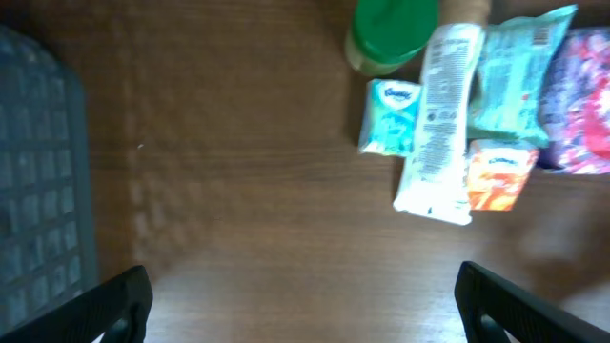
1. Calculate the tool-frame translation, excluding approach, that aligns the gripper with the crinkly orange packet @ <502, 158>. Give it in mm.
187 mm right, then 44 mm down.
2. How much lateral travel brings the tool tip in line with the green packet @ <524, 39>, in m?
0.201 m right.
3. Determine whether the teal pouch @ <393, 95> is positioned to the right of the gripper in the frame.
Yes.
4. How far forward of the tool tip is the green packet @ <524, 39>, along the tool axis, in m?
Approximately 0.236 m.
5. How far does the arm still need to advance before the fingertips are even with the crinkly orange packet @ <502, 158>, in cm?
Approximately 19.7 cm.
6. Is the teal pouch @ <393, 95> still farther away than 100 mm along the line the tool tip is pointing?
Yes.
